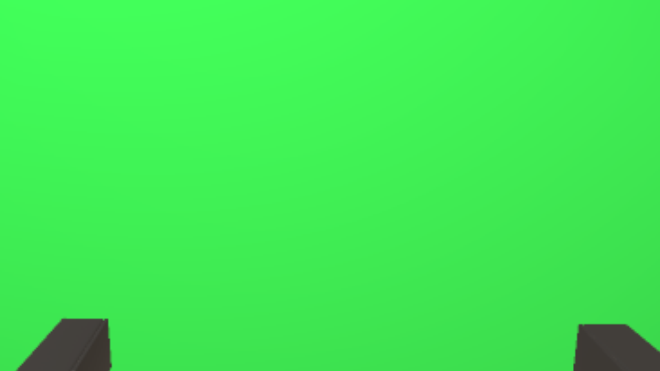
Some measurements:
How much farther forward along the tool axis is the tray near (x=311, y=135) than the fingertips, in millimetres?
56 mm or so.
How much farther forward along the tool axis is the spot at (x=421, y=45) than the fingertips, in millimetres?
55 mm or so.
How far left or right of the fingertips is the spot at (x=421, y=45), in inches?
Close to 1.0 in to the right.
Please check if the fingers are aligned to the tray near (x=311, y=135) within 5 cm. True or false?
True.
